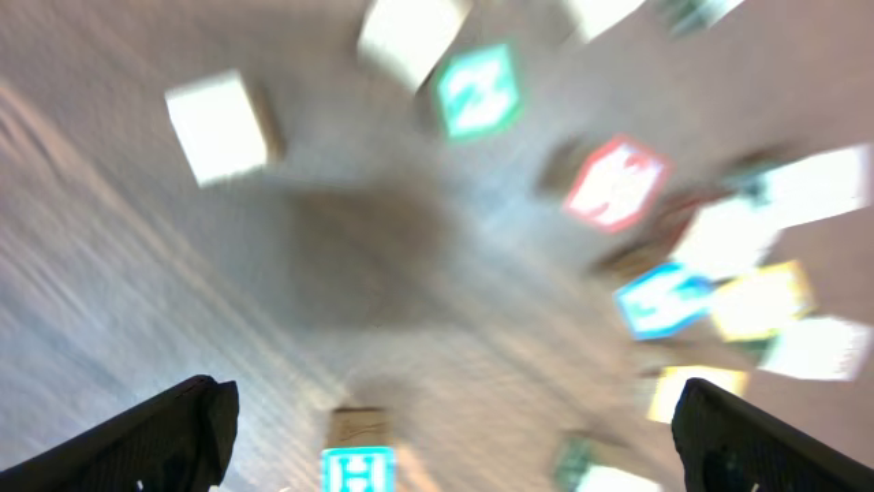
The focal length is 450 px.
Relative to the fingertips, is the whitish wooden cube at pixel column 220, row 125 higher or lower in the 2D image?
higher
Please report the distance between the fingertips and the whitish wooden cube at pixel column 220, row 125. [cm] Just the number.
13.9
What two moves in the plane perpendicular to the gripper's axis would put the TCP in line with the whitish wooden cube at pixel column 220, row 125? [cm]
8.4 to the left, 3.9 up
